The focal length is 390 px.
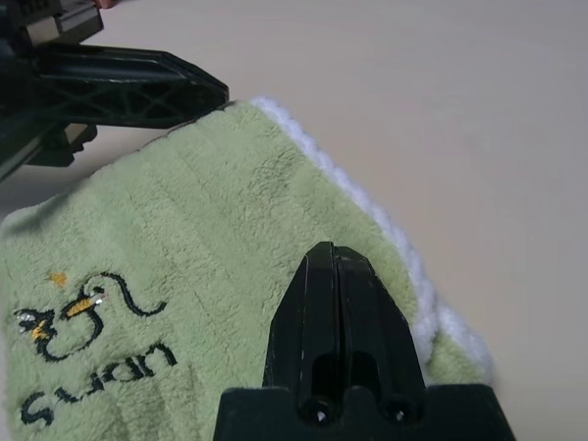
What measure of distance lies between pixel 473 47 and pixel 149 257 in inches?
11.86

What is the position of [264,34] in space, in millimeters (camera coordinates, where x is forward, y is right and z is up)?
(363, -27, 173)

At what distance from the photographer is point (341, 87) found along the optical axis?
0.920 ft

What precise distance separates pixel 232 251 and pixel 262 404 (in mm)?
80

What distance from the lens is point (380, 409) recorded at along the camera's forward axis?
0.065 metres

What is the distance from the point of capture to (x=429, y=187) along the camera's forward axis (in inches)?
7.85

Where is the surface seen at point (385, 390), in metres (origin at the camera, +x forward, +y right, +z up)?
(0.069, 0.016, -0.030)

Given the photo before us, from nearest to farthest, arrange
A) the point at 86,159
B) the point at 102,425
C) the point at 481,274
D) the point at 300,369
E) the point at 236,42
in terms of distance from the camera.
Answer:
1. the point at 300,369
2. the point at 102,425
3. the point at 481,274
4. the point at 86,159
5. the point at 236,42

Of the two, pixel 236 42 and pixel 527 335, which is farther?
pixel 236 42

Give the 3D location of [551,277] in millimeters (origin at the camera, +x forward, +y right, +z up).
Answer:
(156, 104, -23)

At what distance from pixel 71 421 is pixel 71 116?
12.7 cm

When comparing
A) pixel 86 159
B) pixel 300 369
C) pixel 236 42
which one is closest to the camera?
pixel 300 369

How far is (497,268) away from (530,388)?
0.165 ft

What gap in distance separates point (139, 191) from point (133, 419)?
0.290 ft

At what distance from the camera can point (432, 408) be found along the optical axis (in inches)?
2.46

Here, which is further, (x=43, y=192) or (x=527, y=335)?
(x=43, y=192)

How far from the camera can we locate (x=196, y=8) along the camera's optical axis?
434mm

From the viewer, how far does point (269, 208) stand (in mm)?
148

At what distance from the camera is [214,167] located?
16.1 centimetres

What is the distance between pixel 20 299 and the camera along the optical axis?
0.442 feet

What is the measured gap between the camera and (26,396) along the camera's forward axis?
0.115 m

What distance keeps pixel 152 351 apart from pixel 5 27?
13.6 centimetres

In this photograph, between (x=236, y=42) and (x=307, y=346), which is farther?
(x=236, y=42)
